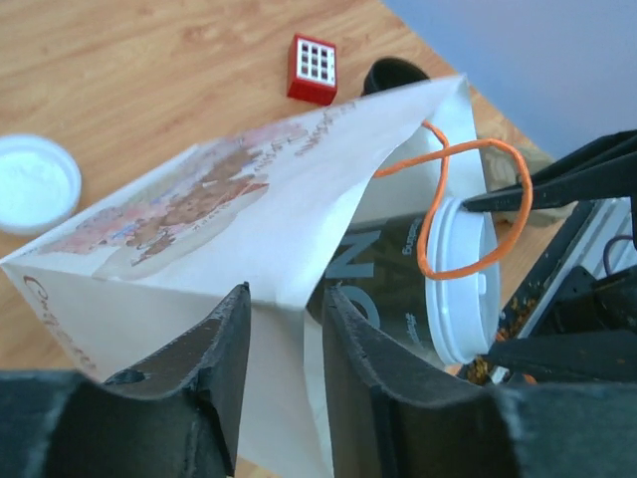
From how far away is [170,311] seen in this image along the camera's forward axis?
18.9cm

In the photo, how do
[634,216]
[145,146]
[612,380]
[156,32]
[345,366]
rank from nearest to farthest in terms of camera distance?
[345,366]
[612,380]
[634,216]
[145,146]
[156,32]

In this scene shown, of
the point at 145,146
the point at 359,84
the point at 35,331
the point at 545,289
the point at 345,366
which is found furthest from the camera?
the point at 359,84

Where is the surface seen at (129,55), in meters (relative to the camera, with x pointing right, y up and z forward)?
(-0.241, 0.235, 0.534)

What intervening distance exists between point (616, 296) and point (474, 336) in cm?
37.9

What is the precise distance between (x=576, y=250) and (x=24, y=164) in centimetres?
72.4

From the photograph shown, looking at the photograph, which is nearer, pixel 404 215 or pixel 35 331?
pixel 404 215

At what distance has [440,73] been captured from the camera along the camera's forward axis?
74.5cm

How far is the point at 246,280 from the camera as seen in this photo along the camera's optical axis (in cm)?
16.4

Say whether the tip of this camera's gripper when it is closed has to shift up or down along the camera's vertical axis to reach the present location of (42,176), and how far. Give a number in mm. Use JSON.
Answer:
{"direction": "up", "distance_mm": 78}

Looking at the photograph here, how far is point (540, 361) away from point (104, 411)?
222 mm

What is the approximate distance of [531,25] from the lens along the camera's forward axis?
699 millimetres

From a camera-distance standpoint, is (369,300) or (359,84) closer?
(369,300)

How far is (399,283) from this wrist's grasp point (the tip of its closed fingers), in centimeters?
8.0

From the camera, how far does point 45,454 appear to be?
2.9 cm

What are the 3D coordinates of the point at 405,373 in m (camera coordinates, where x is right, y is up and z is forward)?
(0.015, -0.024, 0.078)

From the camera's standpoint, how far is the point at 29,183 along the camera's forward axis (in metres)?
0.384

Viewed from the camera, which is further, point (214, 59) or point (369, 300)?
point (214, 59)

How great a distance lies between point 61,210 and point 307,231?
0.322 m

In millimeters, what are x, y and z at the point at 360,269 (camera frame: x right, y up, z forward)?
(22, -16, 230)

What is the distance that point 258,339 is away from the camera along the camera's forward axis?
0.161m

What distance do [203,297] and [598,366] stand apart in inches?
7.12

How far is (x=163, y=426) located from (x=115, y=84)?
1.832ft

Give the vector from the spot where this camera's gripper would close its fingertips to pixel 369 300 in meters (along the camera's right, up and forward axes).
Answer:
(0.037, -0.013, 0.075)

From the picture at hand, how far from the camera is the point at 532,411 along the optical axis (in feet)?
0.111

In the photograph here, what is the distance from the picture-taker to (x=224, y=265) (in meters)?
0.178

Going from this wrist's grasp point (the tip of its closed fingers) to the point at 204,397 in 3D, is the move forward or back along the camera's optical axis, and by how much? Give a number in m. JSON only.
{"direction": "back", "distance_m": 0.092}
